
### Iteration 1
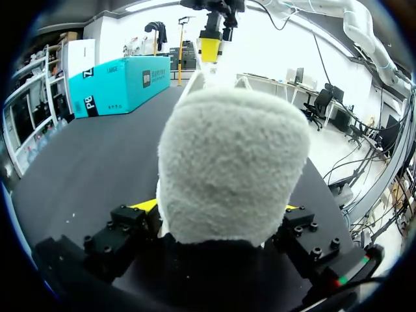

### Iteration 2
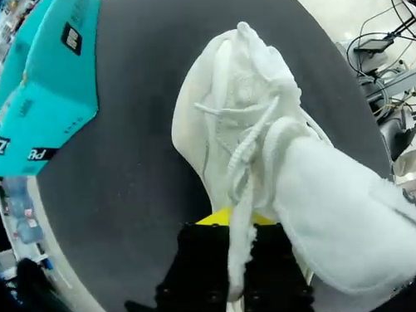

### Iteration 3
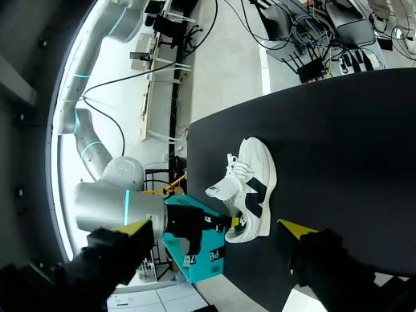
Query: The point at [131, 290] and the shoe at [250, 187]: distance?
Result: 363.8 centimeters
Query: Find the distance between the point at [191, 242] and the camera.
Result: 31.8 centimeters
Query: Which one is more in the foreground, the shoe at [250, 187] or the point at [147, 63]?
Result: the shoe at [250, 187]
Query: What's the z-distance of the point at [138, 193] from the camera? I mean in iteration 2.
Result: 22.9 centimeters
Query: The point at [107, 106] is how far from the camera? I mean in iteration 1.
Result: 29.2 centimeters
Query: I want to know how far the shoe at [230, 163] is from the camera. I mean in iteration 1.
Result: 4.6 centimeters
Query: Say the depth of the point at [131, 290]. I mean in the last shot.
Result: 232.6 centimeters
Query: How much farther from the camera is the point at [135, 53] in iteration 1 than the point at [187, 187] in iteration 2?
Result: 192.2 centimeters
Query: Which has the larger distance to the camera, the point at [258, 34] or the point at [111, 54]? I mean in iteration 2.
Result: the point at [111, 54]
